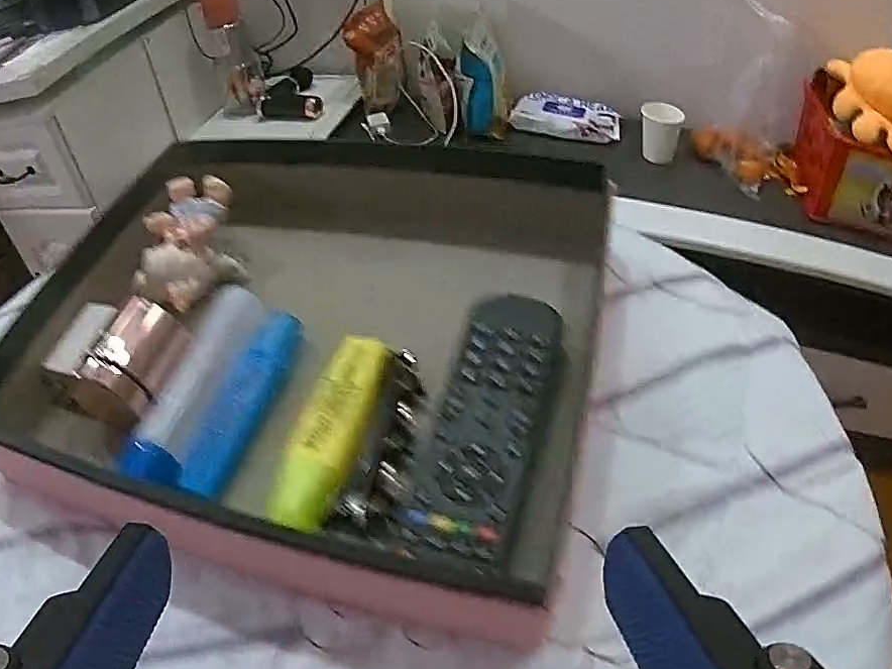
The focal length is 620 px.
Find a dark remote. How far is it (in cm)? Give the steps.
Pixel: (470, 472)
Opposite edges: (435, 415), (539, 446)
Size in the image = sqrt((539 - 435)^2 + (446 - 415)^2) = 109 px
Real size: about 4.6 cm
Depth = focal length * real size / size in the image = 620 * 4.6 / 109 = 26.2 cm
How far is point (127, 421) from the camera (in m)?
0.28
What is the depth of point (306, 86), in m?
1.14
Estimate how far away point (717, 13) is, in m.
0.81
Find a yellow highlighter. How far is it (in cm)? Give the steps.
Pixel: (324, 441)
Opposite edges: (296, 420), (359, 444)
Size in the image = sqrt((359 - 296)^2 + (444 - 420)^2) = 67 px
Real size: about 3.0 cm
Depth = focal length * real size / size in the image = 620 * 3.0 / 67 = 27.8 cm
